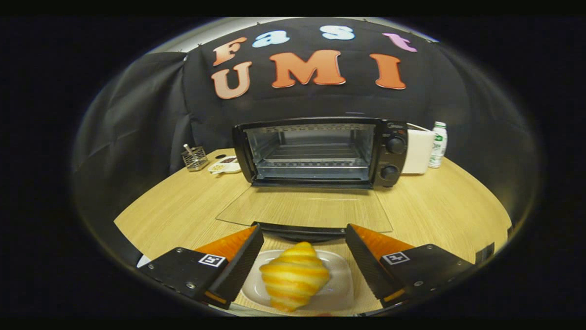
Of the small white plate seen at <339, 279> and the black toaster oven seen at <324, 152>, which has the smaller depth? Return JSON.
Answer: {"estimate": "small white plate"}
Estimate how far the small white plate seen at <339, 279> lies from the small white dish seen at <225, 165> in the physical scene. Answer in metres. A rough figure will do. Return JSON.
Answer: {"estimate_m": 0.56}
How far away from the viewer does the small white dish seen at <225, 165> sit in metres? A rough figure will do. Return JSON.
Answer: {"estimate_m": 0.57}
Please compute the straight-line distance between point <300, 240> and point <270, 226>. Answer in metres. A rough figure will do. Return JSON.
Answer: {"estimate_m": 0.05}
